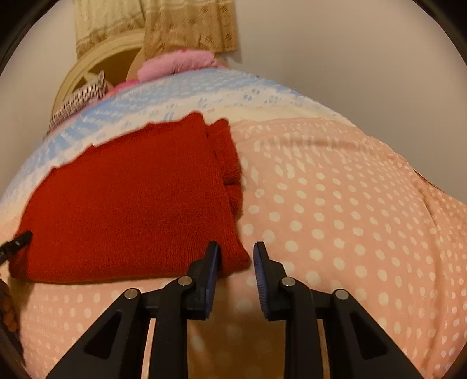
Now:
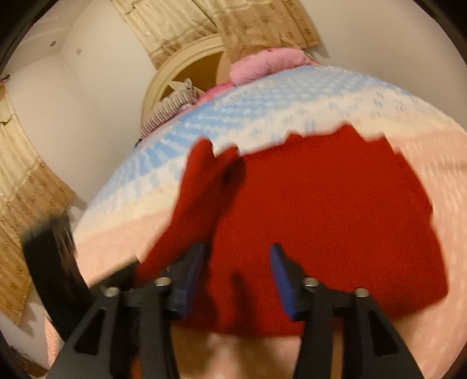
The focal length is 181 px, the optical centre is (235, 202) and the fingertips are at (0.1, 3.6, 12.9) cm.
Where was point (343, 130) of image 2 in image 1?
[191, 117]
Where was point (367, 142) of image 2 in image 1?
[208, 125]
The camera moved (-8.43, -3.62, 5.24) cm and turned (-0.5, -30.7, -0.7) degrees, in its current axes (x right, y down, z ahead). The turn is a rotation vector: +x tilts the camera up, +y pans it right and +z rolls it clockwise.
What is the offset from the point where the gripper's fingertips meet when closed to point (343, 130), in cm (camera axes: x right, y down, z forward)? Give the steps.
Match in image 1: (191, 117)
Lens distortion: too large to triangulate
Depth by eye ≈ 21.3 cm
Right of the camera ≈ 15.7 cm
Down from the camera ≈ -10.4 cm
From the fingertips = (right, down, depth) - fingertips = (15.7, -10.4, 21.3) - (0.1, 3.6, 12.9) = (15.6, -14.0, 8.4) cm
Would the fingertips close on that exact spot? no
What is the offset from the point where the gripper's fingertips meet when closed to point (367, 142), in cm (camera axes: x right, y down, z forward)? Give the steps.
Match in image 1: (208, 125)
Lens distortion: too large to triangulate
Depth by eye ≈ 18.5 cm
Right of the camera ≈ 17.8 cm
Down from the camera ≈ -8.1 cm
From the fingertips = (right, down, depth) - fingertips = (17.8, -8.1, 18.5) - (0.1, 3.6, 12.9) = (17.7, -11.7, 5.6) cm
Would the fingertips close on that exact spot? no
